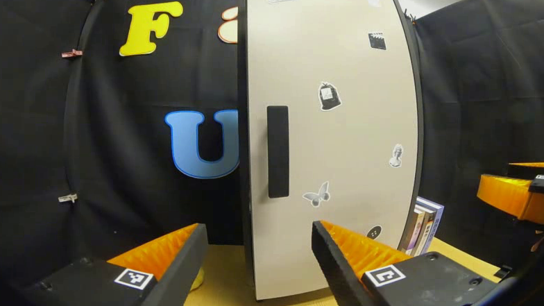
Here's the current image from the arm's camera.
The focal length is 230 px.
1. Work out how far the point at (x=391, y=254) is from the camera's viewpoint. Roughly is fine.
Close to 10 cm.
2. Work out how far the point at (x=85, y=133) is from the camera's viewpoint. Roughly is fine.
It's 70 cm away.
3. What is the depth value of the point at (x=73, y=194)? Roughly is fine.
Approximately 67 cm.
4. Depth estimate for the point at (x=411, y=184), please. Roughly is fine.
The depth is 39 cm.
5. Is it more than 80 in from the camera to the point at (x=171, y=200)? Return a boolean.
False
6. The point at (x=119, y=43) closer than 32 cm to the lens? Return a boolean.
False
